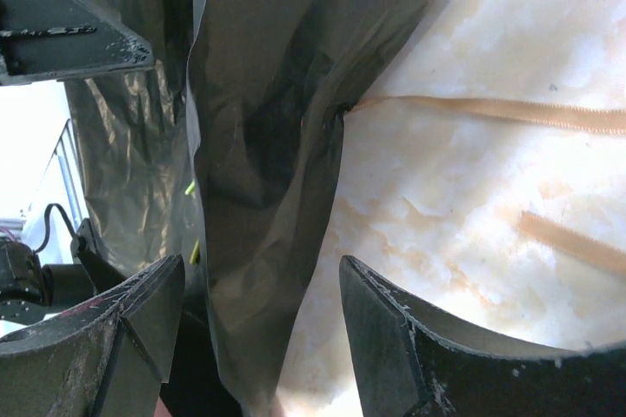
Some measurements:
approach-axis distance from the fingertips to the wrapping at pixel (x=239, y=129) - 5 centimetres
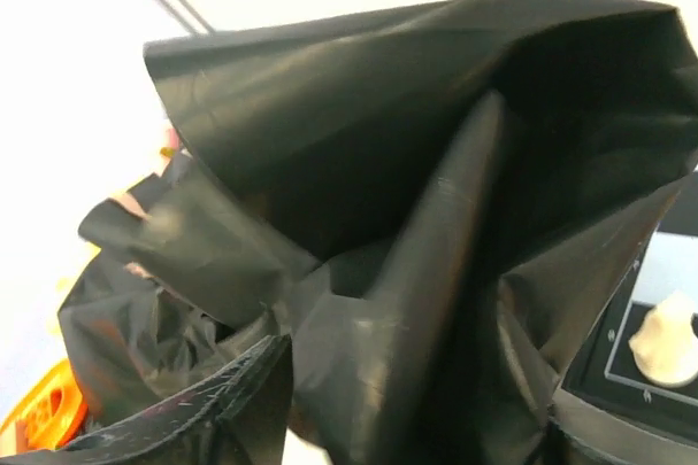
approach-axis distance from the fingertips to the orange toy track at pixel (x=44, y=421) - 10 centimetres
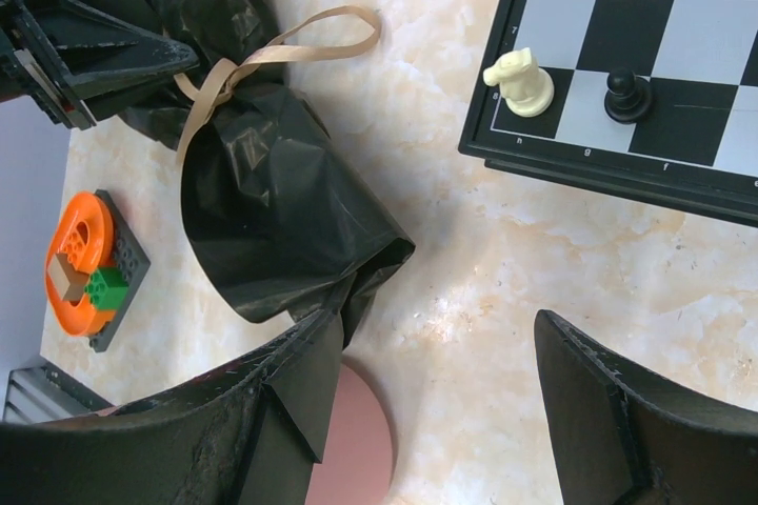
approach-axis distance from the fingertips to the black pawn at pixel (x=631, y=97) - 10 centimetres
